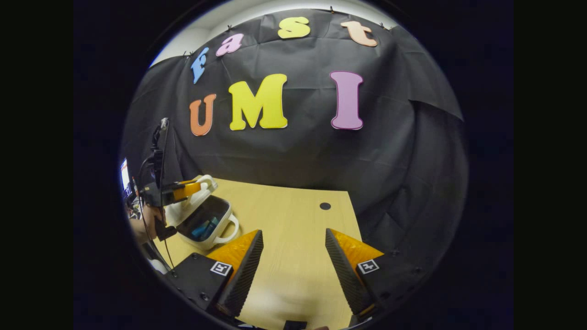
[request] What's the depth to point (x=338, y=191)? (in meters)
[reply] From where the picture was taken, point (x=338, y=191) is about 0.79 m away.
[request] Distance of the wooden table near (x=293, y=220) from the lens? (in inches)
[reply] Seen from the camera, the wooden table near (x=293, y=220) lies at a depth of 23 in.
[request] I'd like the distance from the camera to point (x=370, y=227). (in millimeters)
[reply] Seen from the camera, point (x=370, y=227) lies at a depth of 906 mm.
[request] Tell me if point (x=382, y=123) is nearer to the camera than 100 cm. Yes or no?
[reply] Yes.
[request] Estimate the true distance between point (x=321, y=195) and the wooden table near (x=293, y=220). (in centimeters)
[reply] Point (x=321, y=195) and the wooden table near (x=293, y=220) sit about 25 cm from each other.
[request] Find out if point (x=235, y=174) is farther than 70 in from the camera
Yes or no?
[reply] No.
